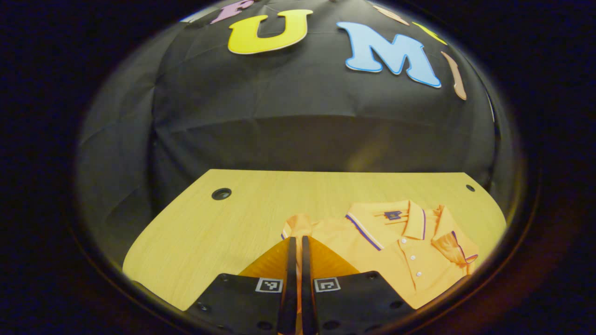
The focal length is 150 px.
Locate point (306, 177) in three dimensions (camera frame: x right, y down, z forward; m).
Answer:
(0.023, 0.022, 0.418)

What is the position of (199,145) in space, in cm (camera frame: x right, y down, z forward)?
(-40.4, -11.6, 50.8)

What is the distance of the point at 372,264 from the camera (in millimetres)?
157

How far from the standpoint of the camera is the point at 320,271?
0.073 metres

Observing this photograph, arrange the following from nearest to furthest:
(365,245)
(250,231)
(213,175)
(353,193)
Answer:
(365,245) → (250,231) → (353,193) → (213,175)

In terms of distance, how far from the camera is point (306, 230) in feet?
0.541

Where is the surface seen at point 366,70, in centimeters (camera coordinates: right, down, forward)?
(21.8, -36.2, 33.0)

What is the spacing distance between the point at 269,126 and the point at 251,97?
13.1 centimetres

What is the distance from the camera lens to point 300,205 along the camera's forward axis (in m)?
0.308

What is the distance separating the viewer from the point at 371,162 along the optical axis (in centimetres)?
44.8

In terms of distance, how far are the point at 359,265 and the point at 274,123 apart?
463mm

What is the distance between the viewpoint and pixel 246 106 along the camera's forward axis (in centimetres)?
43.1

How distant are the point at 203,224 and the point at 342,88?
54.2 cm

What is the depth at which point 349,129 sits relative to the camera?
418 mm

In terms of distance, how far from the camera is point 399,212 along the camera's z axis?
0.247 m

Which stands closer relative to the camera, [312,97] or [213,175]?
[312,97]

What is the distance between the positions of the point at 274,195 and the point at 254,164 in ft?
0.704

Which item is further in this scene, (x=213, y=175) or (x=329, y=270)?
(x=213, y=175)

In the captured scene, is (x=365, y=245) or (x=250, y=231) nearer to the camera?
(x=365, y=245)

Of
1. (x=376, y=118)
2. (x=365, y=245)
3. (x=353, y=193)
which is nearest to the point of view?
(x=365, y=245)

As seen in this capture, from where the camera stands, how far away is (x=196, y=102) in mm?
434

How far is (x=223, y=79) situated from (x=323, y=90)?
0.365m

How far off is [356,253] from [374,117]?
416 millimetres
